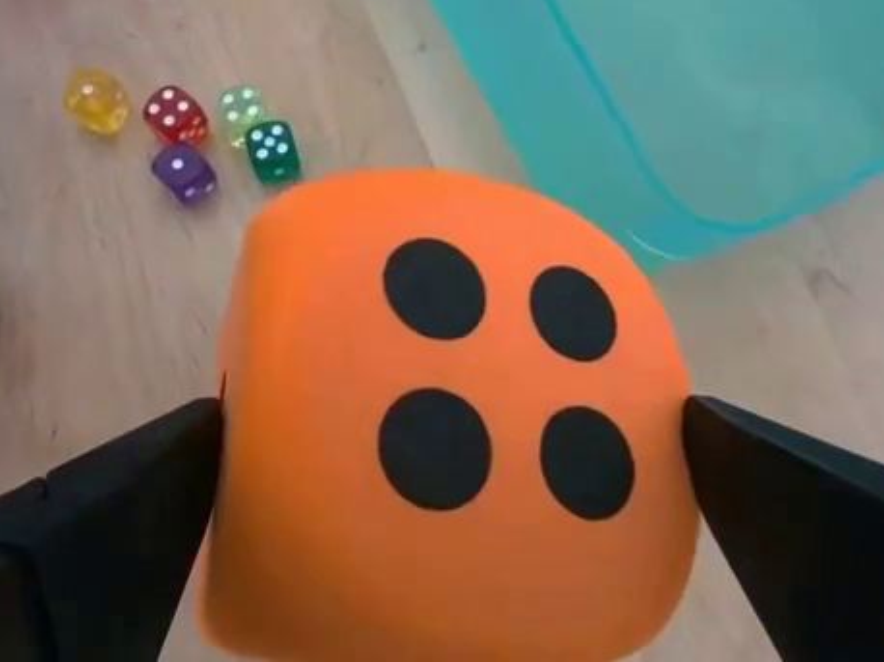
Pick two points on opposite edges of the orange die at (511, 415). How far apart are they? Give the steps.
True span ≈ 7.0 cm
Opposite edges: (226, 415), (680, 415)
Span in pixels = 680 - 226 = 454 px
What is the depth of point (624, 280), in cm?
10.5
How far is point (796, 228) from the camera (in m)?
0.161
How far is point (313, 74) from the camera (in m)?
0.156
